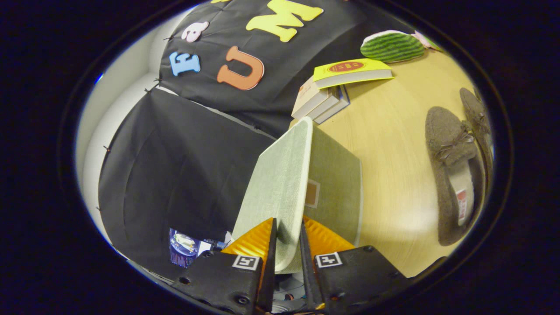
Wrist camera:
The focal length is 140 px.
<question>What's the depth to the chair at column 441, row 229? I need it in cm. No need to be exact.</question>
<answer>I don't see any chair in this image.</answer>
